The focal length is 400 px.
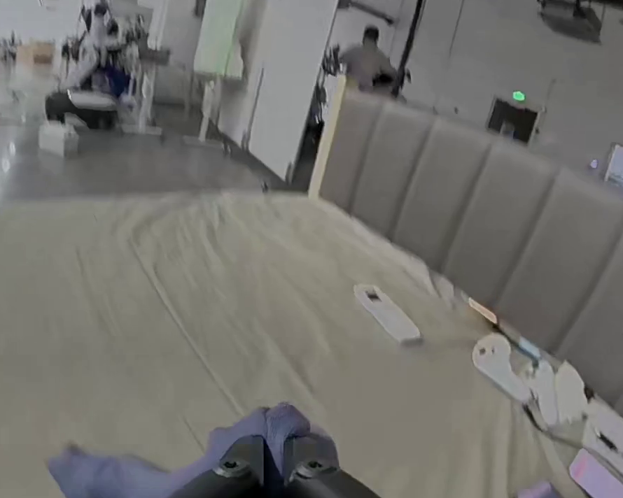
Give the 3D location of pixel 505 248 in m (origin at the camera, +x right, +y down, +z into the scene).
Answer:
(0.396, -0.004, 0.760)

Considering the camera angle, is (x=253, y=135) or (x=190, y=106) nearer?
(x=253, y=135)

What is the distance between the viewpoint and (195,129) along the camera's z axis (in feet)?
13.947

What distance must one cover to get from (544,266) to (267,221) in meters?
0.610

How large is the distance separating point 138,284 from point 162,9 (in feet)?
18.040

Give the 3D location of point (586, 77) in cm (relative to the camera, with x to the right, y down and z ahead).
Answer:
(455.9, -281.9, 523.0)

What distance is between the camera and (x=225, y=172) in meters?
3.005

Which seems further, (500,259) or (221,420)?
(500,259)

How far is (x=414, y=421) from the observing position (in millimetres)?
466

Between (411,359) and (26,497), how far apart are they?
0.526 meters

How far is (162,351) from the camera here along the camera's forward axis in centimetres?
45.3

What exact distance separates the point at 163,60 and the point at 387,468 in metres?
3.965

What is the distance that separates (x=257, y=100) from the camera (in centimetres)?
336.8

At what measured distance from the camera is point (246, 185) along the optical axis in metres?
2.834

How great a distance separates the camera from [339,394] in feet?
1.564

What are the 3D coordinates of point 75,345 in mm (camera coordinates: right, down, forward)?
(-280, 115, 410)

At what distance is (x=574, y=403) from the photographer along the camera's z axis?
0.538 metres

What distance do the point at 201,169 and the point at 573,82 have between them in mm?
6208

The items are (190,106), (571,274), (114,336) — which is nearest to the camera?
(114,336)

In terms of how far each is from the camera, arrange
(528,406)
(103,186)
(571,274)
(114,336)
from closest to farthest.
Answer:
(114,336), (528,406), (571,274), (103,186)

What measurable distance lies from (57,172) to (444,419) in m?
2.584

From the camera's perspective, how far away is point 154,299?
21.47 inches

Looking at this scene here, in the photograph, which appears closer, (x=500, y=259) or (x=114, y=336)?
(x=114, y=336)
